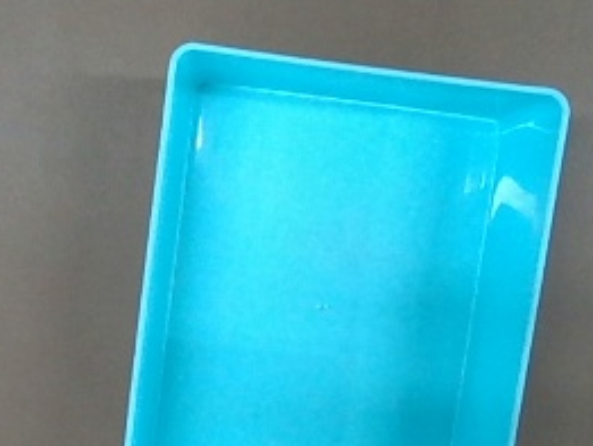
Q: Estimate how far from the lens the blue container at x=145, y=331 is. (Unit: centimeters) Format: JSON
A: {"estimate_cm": 53.9}
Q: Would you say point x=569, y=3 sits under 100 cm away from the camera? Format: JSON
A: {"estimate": true}
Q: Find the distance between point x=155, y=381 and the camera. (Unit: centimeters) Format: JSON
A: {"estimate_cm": 60.5}
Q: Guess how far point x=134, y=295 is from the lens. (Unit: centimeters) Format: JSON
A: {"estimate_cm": 63.0}
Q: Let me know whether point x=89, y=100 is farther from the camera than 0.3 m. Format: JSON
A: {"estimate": true}
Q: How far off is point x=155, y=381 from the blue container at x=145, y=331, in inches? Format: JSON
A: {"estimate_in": 3.1}
